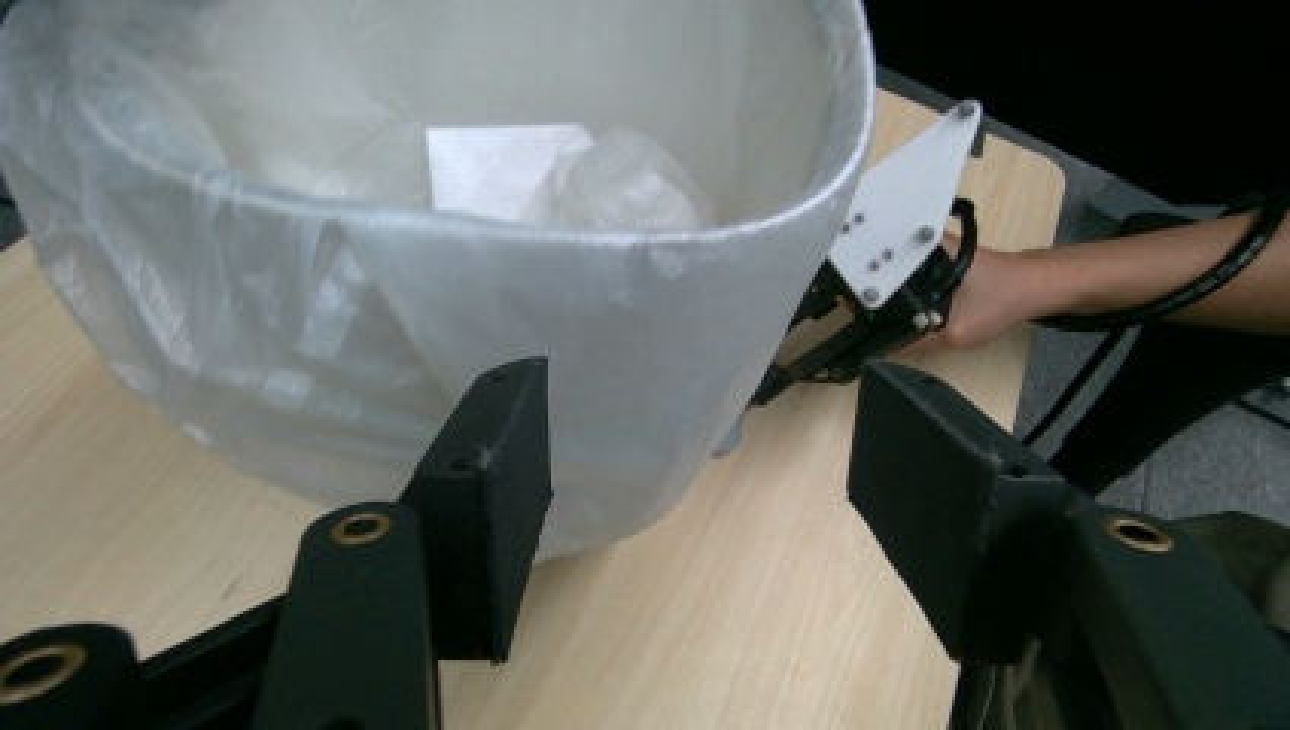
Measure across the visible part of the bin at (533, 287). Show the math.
True span ~ 19.3 cm
Edges: (53, 279), (807, 279)
Apparent span = 807 - 53 = 754 px
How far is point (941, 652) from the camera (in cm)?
34.4
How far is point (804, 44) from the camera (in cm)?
22.1
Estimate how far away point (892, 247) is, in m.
0.281
